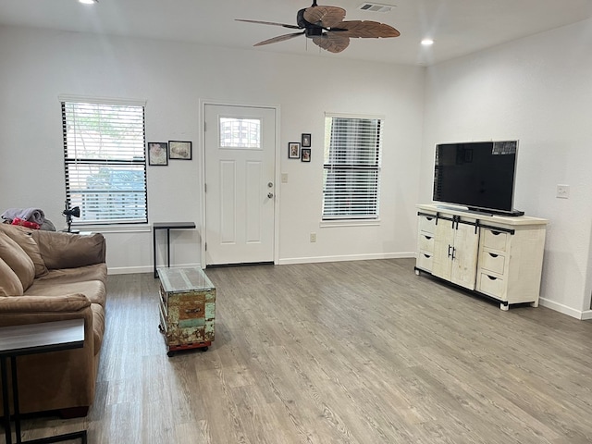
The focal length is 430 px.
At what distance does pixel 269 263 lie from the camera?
19.2ft

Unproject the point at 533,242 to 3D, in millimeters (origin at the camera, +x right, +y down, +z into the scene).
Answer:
(2291, 201, 4191)

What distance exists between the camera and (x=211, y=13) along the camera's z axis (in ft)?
13.2

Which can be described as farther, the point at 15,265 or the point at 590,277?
the point at 590,277

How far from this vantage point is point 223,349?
10.5 ft

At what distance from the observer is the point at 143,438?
2145mm

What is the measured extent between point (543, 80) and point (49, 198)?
5.41 meters

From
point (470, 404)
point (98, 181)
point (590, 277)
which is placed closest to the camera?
point (470, 404)

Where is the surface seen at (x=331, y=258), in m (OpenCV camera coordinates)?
(0.50, 0.52, 6.14)

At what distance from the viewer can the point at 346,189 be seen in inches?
242

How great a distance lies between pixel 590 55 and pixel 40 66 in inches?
216

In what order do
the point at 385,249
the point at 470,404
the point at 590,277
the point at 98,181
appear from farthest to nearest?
the point at 385,249 → the point at 98,181 → the point at 590,277 → the point at 470,404

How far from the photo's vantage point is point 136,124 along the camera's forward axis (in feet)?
16.9

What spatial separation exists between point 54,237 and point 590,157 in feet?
15.6

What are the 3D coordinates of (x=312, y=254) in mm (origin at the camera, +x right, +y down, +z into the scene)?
(225, 457, 6043)

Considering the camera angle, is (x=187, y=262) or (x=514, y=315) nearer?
(x=514, y=315)

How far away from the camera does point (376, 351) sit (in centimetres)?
324

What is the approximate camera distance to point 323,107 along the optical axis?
582 centimetres

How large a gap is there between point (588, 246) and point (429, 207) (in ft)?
5.49

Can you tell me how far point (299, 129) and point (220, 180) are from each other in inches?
49.0

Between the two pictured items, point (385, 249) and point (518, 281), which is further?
point (385, 249)

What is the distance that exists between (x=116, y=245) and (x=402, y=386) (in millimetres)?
3819

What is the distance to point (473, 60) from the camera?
5293 millimetres
